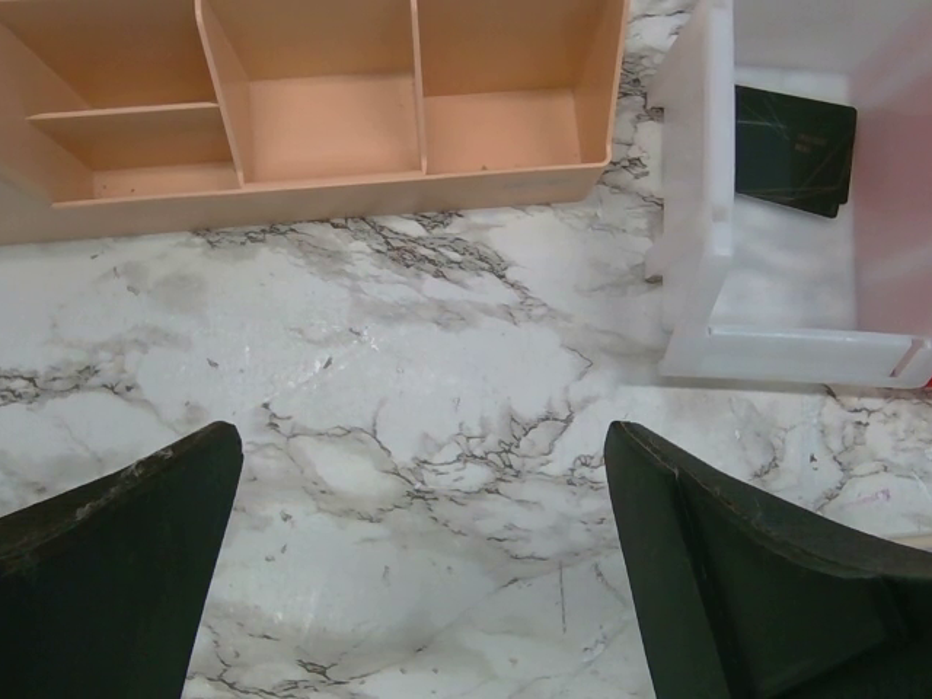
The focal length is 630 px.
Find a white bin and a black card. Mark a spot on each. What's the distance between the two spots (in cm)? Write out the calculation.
White bin: pixel (811, 299), depth ≈ 31.5 cm
Black card: pixel (795, 130), depth ≈ 32.0 cm
Gap in the image plane ≈ 8.7 cm
Depth gap = 32.0 - 31.5 = 0.5 cm
Distance = sqrt(gap in the image plane^2 + depth gap^2) = sqrt(8.7^2 + 0.5^2) = 8.7 cm
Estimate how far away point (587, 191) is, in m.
0.307
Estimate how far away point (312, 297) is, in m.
0.308
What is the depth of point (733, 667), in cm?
8.5
